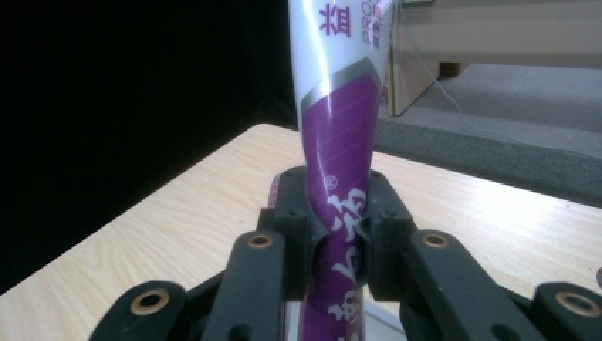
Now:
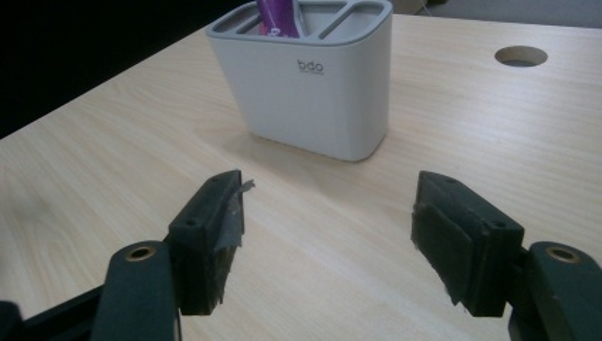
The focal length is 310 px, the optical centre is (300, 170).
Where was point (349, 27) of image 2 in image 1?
out of view
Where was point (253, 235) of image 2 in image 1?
out of view
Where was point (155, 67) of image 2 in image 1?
[147, 222]
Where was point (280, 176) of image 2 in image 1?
out of view
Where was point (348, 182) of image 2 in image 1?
out of view
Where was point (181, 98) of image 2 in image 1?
hidden
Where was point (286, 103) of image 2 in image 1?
out of view
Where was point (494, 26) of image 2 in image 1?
[576, 212]
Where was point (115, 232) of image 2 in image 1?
out of view
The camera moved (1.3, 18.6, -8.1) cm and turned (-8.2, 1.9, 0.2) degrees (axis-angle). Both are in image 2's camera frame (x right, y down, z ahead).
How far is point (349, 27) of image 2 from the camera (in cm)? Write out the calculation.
Match in image 1: out of view, so can't triangulate
Depth ~ 24.3 cm
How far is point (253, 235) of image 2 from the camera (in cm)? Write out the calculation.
Match in image 1: out of view, so can't triangulate
Depth ~ 24.6 cm
